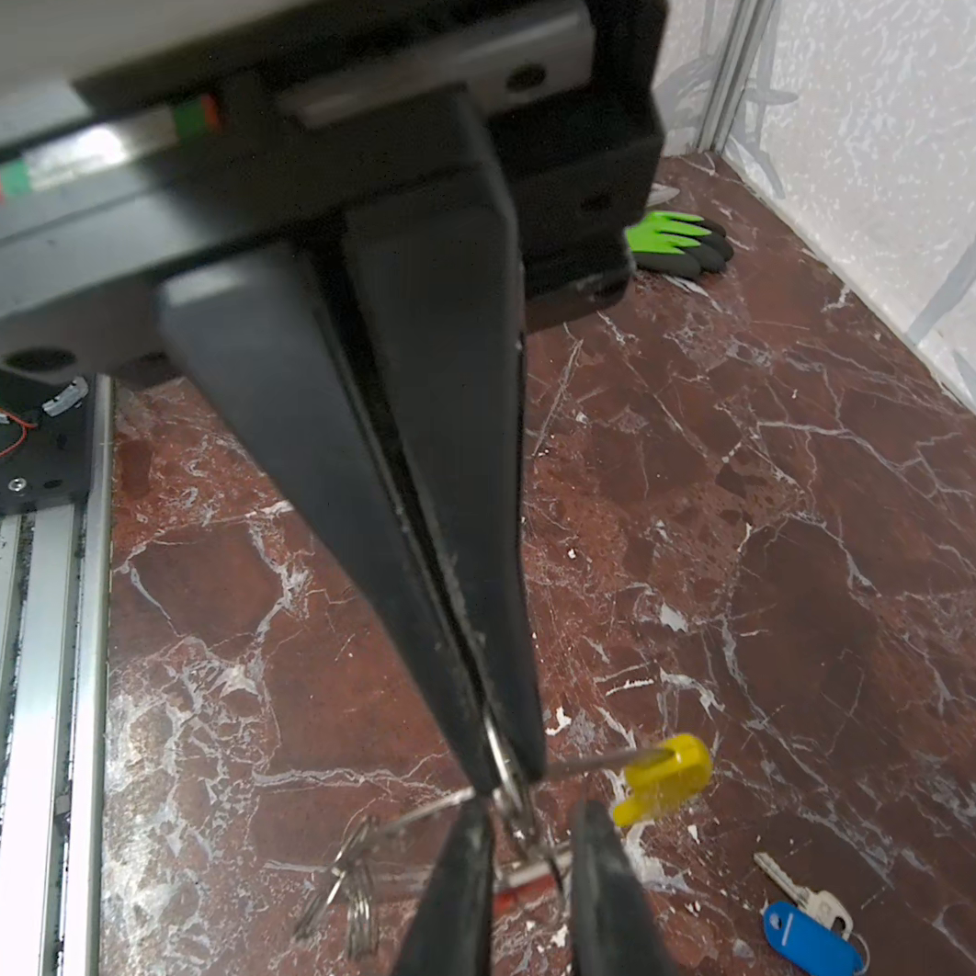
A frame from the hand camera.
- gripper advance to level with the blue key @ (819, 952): 11.1 cm
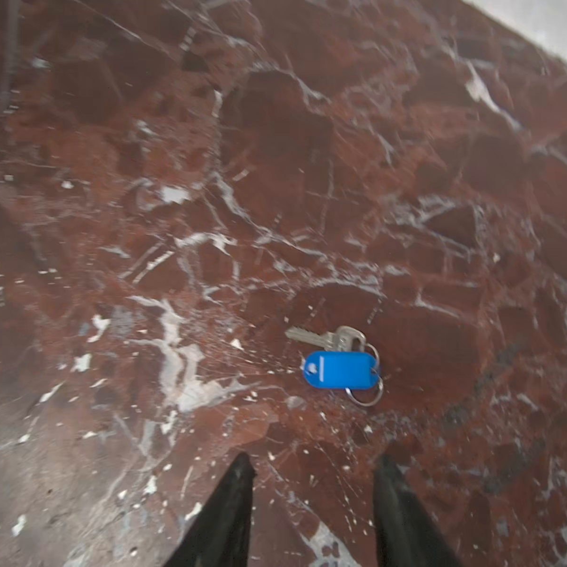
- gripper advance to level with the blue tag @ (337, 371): 9.8 cm
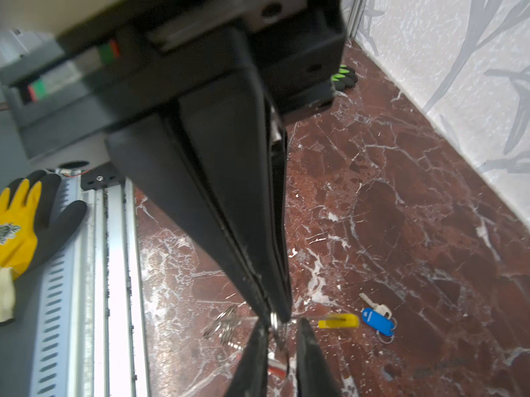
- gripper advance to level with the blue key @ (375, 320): 16.3 cm
